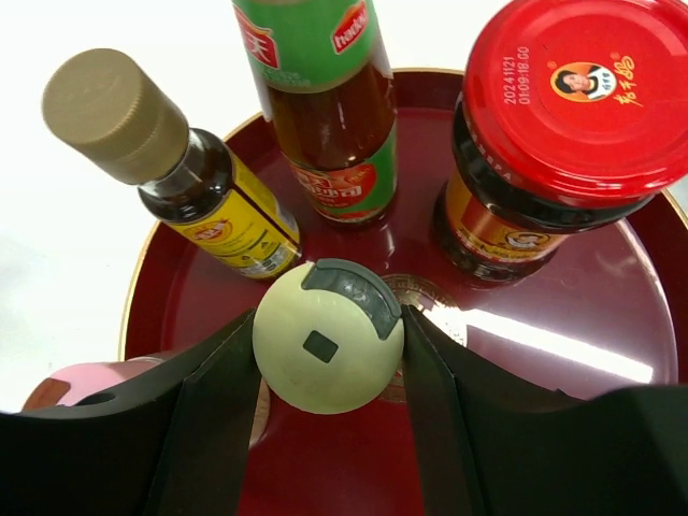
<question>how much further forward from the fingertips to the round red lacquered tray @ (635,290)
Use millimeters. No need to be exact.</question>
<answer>Roughly 49 mm</answer>
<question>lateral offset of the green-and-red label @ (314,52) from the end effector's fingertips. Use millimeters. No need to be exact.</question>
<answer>Left: 3 mm</answer>
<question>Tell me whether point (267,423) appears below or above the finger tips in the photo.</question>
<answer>Below</answer>
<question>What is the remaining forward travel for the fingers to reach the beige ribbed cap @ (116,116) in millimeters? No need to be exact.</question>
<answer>Roughly 14 mm</answer>
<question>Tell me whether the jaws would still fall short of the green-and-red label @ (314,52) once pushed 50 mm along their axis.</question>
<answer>No</answer>
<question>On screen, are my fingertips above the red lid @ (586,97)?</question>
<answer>No</answer>
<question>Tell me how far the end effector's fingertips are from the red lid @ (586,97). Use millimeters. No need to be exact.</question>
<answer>Roughly 100 mm</answer>
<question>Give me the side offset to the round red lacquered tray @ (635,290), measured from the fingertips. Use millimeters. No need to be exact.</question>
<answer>Right: 160 mm</answer>
